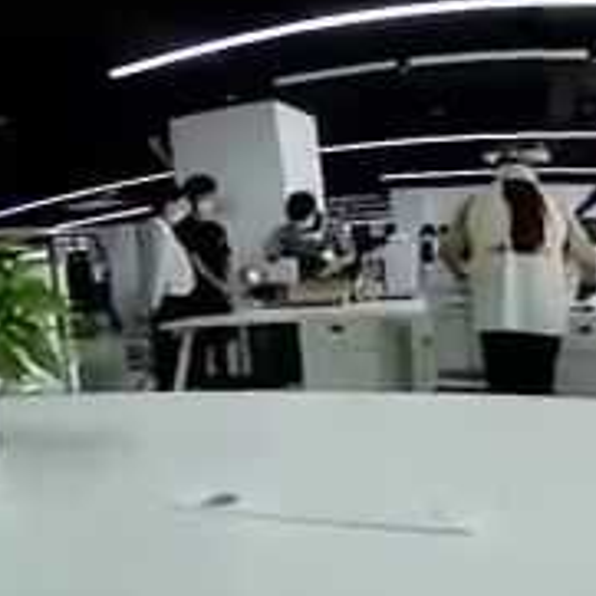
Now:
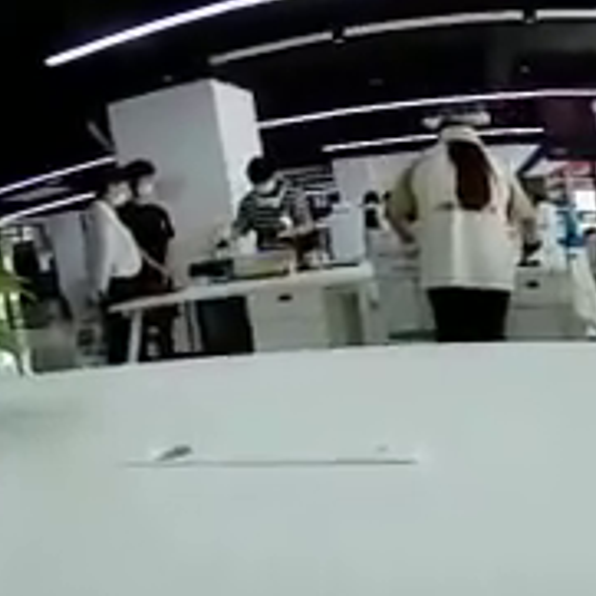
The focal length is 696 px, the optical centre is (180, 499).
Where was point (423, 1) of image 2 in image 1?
[489, 35]
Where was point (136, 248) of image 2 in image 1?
[191, 265]
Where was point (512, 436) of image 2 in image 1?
[569, 508]
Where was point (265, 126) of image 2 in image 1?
[325, 151]
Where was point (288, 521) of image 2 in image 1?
[335, 592]
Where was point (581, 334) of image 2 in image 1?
out of view
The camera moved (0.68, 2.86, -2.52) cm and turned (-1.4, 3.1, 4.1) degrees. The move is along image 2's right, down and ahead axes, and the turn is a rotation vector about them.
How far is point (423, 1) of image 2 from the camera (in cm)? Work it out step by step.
Match in image 1: (489, 35)
Lens distortion: too large to triangulate
Depth ~ 367.5 cm
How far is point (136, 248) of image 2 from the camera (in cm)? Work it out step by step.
Match in image 1: (191, 265)
Lens distortion: too large to triangulate
Depth ~ 379.3 cm
